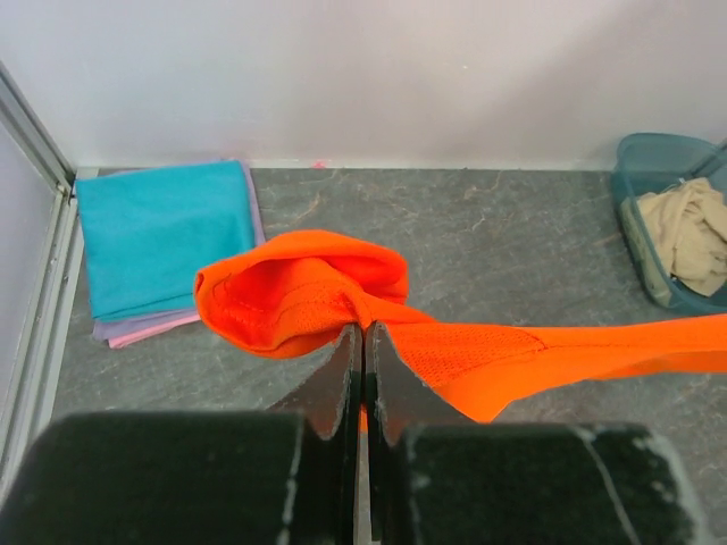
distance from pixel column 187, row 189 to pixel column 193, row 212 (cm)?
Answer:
Roughly 4.4 centimetres.
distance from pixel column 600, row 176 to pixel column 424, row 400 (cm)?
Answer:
Roughly 91.1 centimetres.
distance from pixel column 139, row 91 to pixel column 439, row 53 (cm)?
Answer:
Roughly 41.2 centimetres.
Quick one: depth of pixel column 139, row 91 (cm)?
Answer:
Roughly 60.0 centimetres.
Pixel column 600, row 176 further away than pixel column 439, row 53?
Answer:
Yes.
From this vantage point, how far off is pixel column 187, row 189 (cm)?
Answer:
Roughly 62.4 centimetres.
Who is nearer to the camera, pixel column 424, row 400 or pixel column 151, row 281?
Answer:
Pixel column 424, row 400.
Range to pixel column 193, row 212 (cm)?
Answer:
Roughly 60.4 centimetres.
